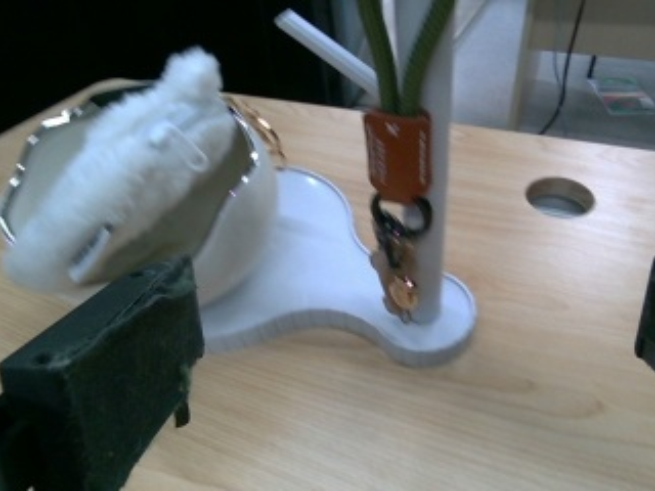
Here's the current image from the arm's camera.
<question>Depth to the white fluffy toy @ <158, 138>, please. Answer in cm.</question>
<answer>I'd say 17.8 centimetres.</answer>
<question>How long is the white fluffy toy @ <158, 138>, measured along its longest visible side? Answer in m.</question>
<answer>Roughly 0.115 metres at its longest.</answer>
